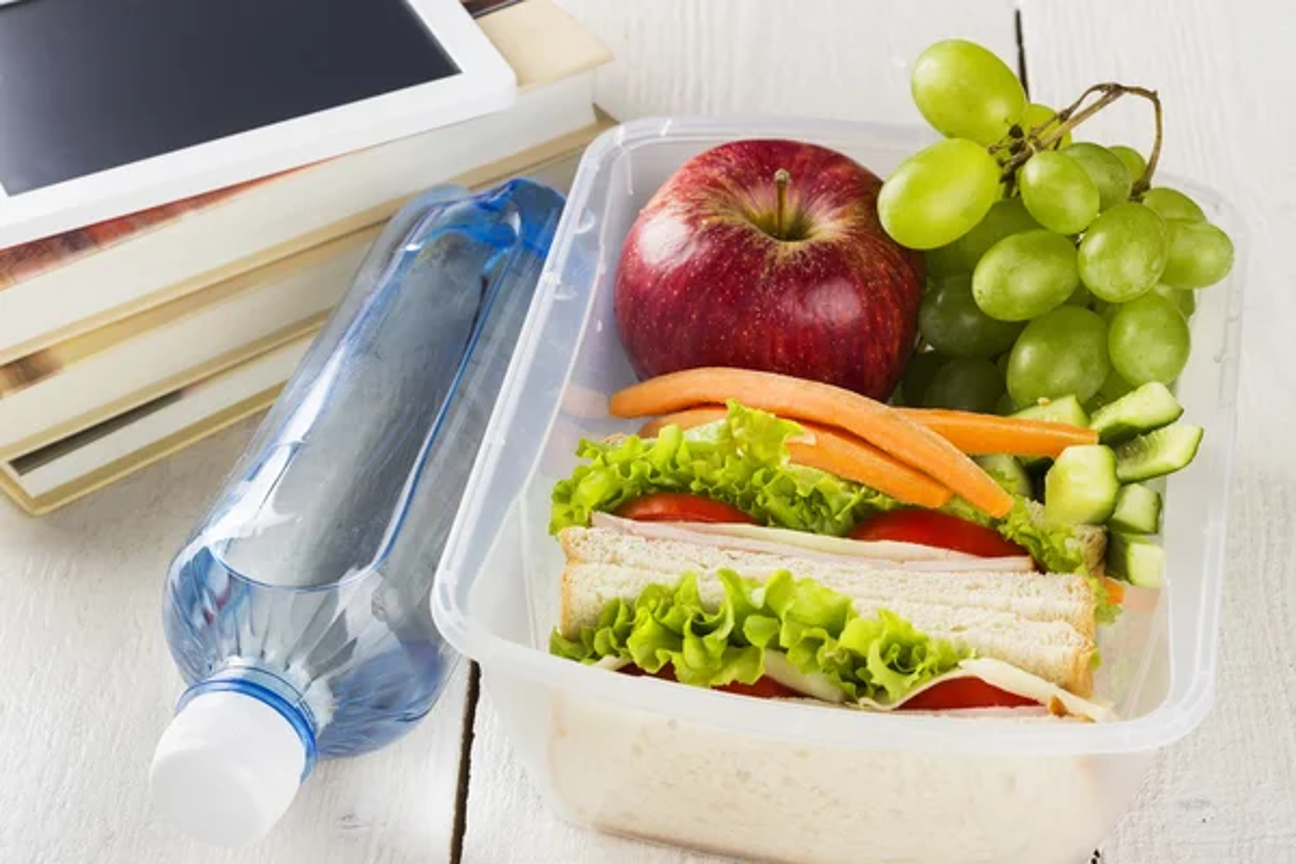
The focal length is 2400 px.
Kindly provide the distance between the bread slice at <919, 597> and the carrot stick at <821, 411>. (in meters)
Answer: 0.060 m.
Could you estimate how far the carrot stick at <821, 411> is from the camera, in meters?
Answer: 0.558 m.
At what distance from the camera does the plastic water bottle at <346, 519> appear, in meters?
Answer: 0.573 m.
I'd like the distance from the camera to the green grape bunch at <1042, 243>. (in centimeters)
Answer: 56.3 cm.
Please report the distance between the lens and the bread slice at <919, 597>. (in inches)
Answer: 20.4 in.
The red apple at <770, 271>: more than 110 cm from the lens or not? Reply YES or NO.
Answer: NO.
